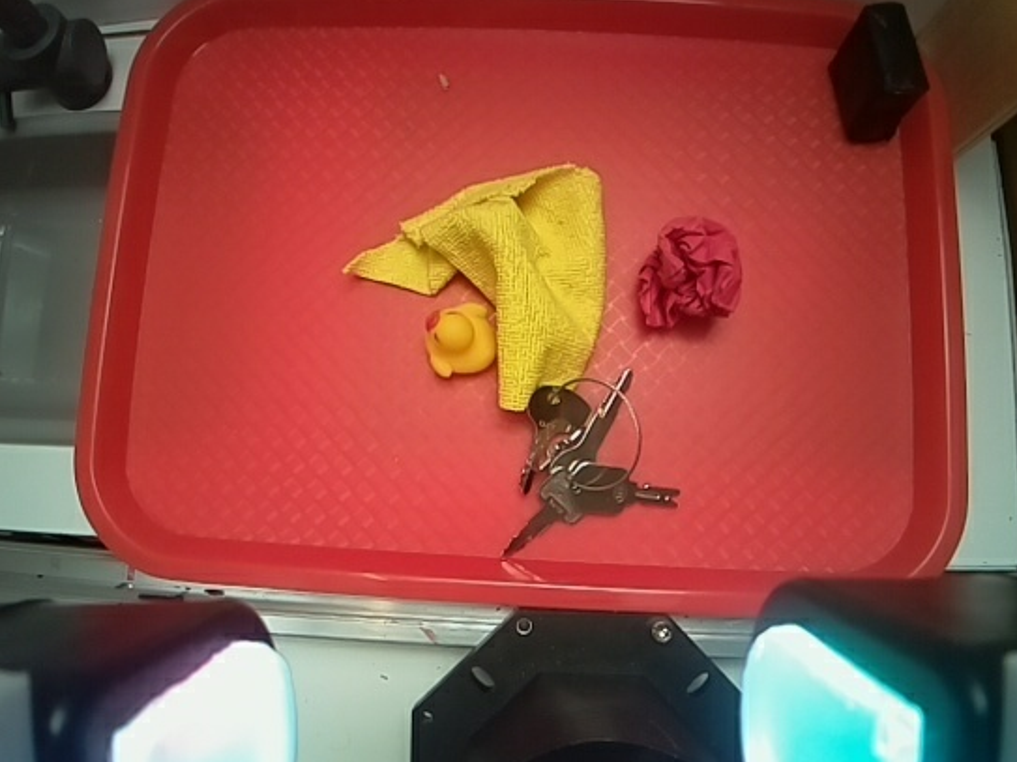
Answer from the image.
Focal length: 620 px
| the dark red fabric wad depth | 10 in |
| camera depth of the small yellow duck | 11 in |
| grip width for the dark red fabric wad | 2 in |
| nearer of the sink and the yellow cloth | the yellow cloth |
